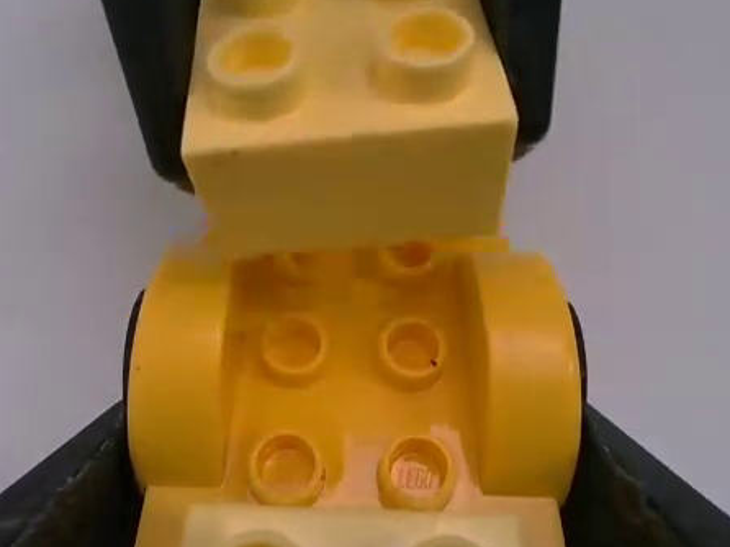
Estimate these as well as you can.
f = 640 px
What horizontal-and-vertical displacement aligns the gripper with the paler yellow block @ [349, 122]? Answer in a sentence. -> Adjust 0.0 inches to the right and 2.1 inches up.
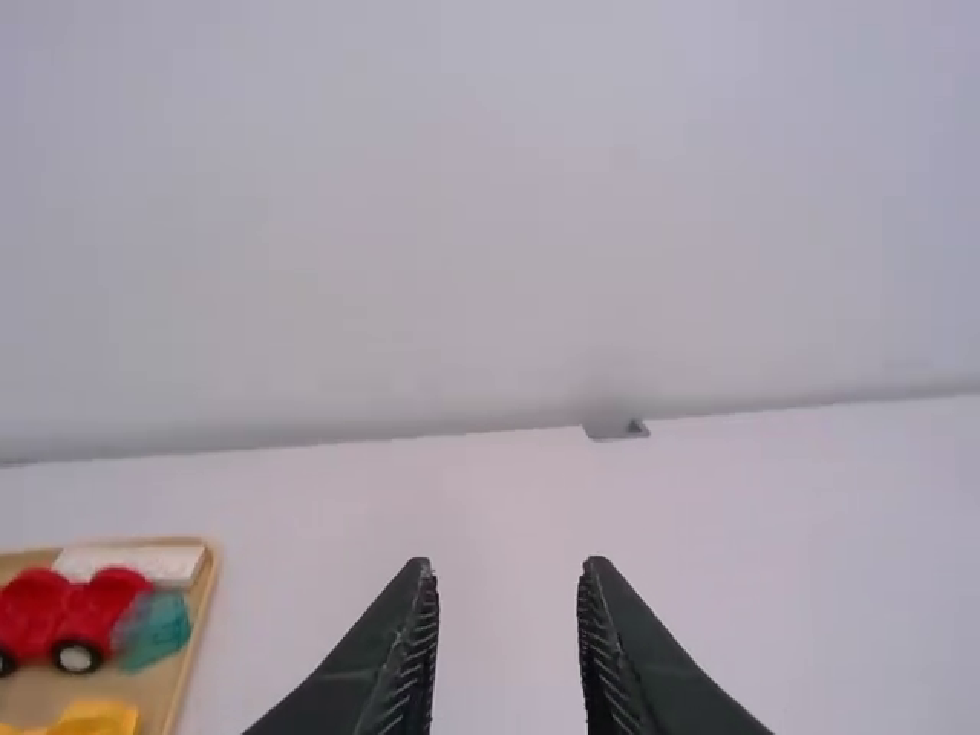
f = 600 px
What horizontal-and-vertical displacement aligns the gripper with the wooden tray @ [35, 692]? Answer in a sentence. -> Adjust 10.7 inches to the left and 9.6 inches down.
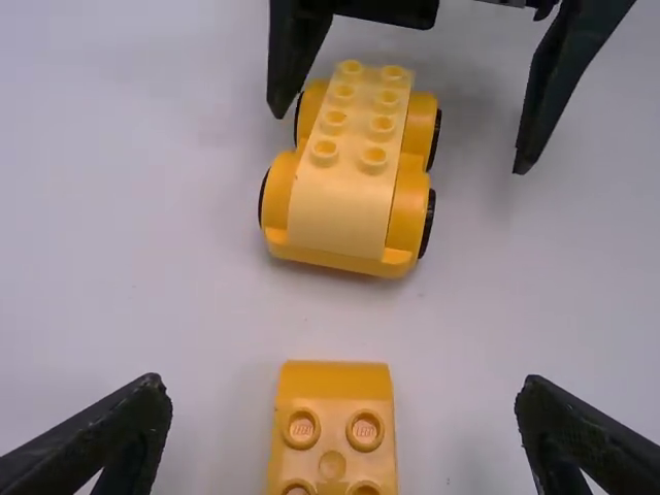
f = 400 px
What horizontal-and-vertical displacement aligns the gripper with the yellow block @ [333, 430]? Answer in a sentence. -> Adjust 0.1 inches to the left and 0.5 inches down.
